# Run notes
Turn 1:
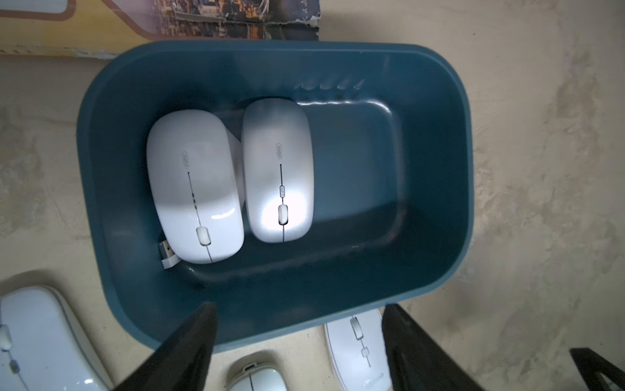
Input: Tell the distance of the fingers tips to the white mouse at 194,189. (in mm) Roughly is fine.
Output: Around 100 mm.
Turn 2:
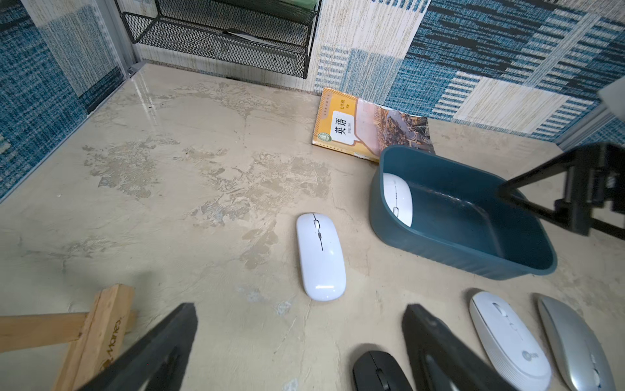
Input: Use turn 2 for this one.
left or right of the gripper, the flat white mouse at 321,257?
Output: Right.
